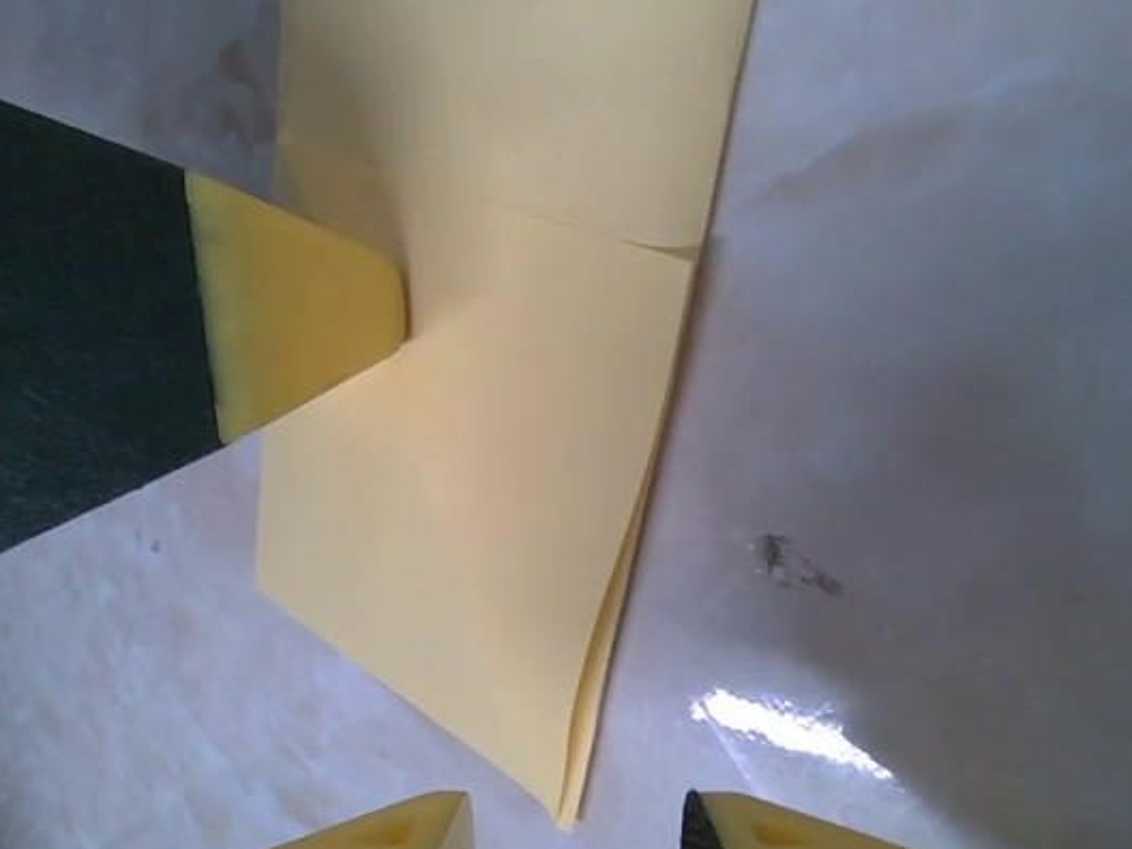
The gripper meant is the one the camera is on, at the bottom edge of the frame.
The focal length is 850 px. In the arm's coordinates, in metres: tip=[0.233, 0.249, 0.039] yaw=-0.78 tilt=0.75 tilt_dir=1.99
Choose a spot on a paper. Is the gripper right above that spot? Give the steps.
Paper: at (509, 140)
Going straight down, the gripper lands at: (725, 737)
Offset right in the image ~ -0.038 m
Offset up in the image ~ 0.082 m
Image right, in the arm's axes = (cos(yaw), sin(yaw)) = (cos(-0.78), sin(-0.78)) = (0.711, -0.703)
Image up, in the arm's axes = (-sin(yaw), cos(yaw)) = (0.703, 0.711)
Move = offset right * image right + offset up * image up = -0.038 * (0.711, -0.703) + 0.082 * (0.703, 0.711) = (0.031, 0.085) m
Goal = tip + move = (0.233, 0.249) + (0.031, 0.085) = (0.264, 0.334) m
Distance to move = sqrt(0.031**2 + 0.085**2) = 0.090 m
Lined up (within 0.02 m)? 0.090 >= 0.02, so no
